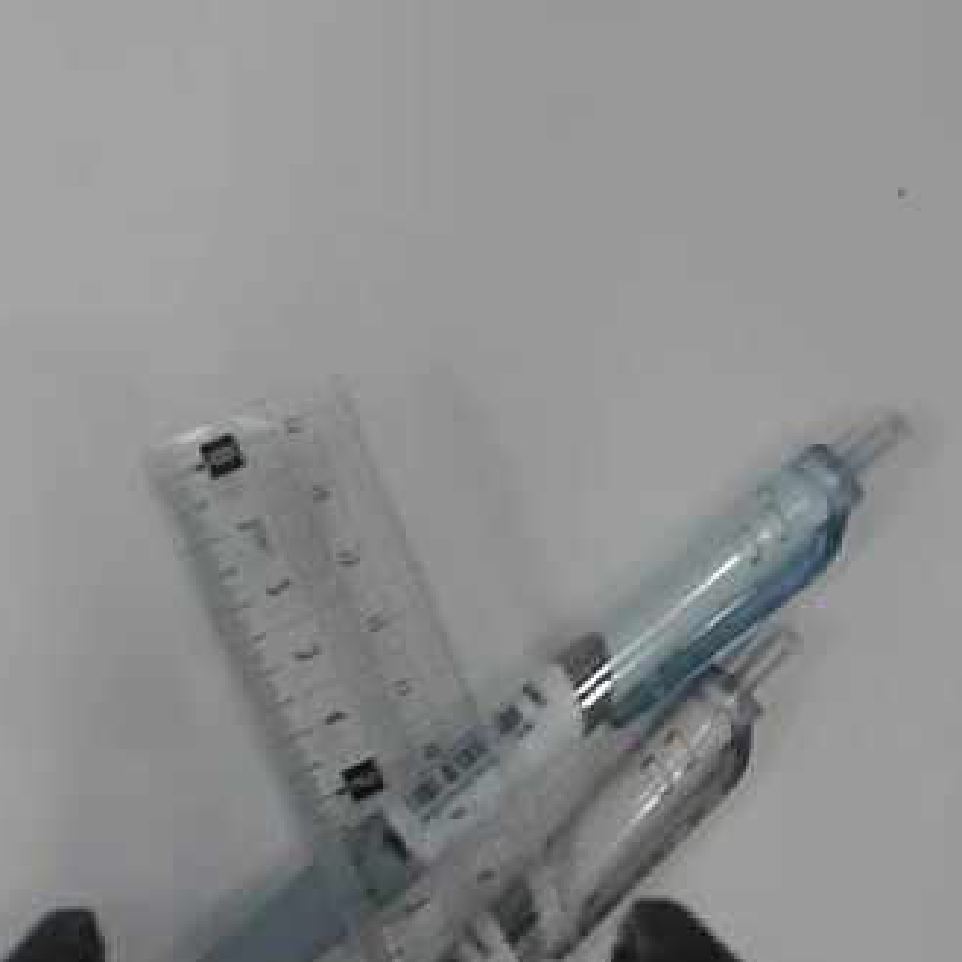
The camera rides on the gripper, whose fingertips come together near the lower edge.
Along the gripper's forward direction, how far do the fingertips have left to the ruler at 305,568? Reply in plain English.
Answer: Looking down the gripper's axis, the fingertips are behind the ruler at 305,568 by 9.5 cm.
